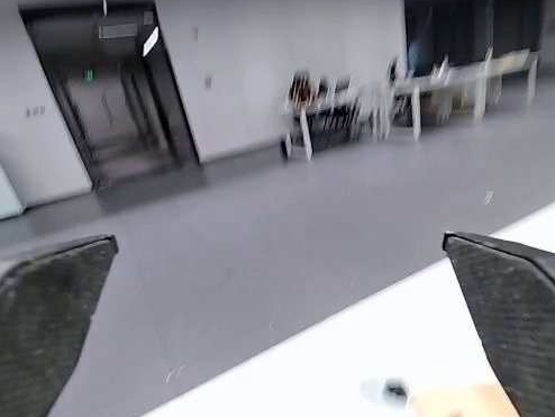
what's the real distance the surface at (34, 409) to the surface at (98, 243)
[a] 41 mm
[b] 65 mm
a
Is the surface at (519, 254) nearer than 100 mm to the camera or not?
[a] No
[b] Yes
b
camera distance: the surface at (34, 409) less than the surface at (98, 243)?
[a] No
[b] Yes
b
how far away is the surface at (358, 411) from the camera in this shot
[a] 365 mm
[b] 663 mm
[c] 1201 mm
a
